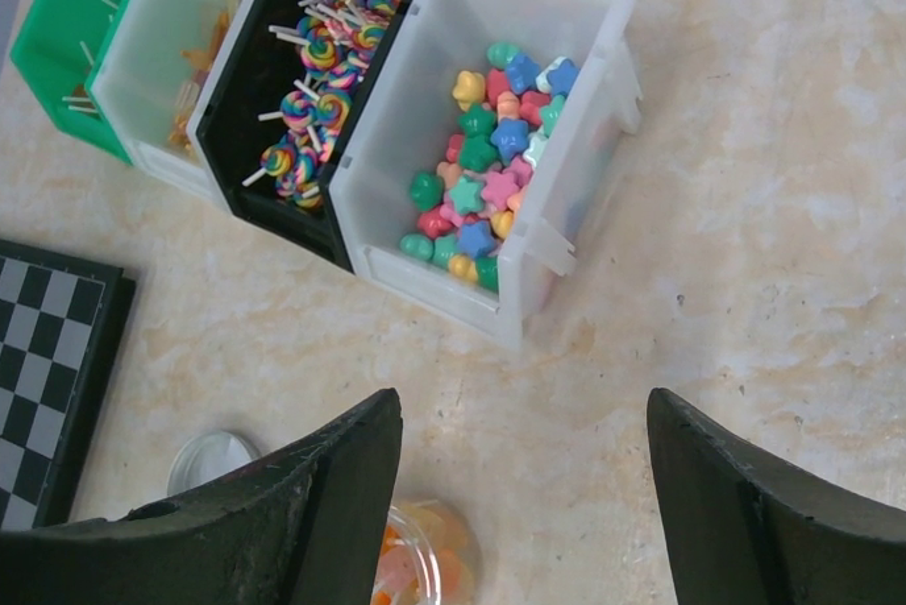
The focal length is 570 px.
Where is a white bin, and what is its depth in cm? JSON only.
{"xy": [451, 29], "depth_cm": 32.4}
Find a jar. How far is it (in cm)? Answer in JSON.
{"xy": [424, 587], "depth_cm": 28.5}
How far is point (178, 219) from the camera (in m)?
0.46
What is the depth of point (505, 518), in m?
0.32
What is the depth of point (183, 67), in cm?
43.2
